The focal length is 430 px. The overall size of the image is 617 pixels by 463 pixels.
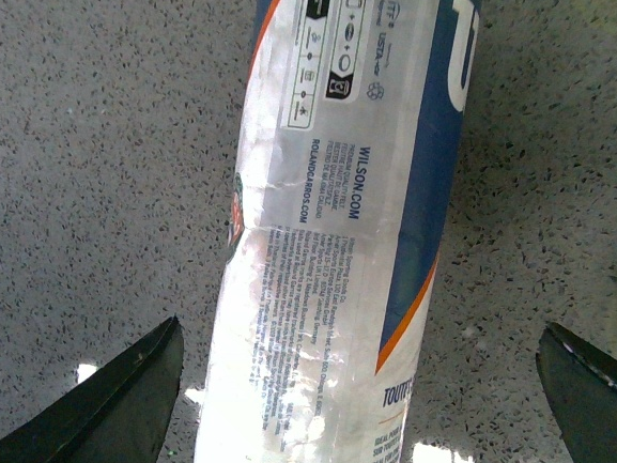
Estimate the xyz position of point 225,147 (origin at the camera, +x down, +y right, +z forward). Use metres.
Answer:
(-0.040, -0.040, 0.204)

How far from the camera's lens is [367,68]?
108 millimetres

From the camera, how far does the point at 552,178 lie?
161 mm

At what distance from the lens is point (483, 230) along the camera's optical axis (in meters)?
0.170

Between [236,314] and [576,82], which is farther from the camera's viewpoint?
[576,82]

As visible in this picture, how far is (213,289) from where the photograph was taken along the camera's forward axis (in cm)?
20.9

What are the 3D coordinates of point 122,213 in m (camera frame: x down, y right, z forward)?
(-0.009, -0.098, 0.225)

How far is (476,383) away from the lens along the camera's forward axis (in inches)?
6.80

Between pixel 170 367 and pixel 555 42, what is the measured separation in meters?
0.174

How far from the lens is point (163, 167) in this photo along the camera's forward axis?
21.6 centimetres

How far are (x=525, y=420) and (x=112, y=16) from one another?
10.72 inches

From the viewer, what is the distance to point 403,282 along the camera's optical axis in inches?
4.58

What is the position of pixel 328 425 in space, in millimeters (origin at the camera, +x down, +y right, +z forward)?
(54, 6, 118)

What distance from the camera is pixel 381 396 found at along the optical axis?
121mm

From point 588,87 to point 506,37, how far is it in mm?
36

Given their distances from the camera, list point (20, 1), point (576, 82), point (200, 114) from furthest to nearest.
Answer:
point (20, 1) > point (200, 114) > point (576, 82)

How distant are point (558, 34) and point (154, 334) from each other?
0.175 metres

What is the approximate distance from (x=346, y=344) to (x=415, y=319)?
23 mm

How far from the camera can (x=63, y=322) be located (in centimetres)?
24.0

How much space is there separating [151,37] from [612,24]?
0.663 ft

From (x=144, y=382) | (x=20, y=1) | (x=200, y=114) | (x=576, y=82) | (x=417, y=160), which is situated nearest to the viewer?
(x=144, y=382)

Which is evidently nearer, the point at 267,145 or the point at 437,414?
the point at 267,145
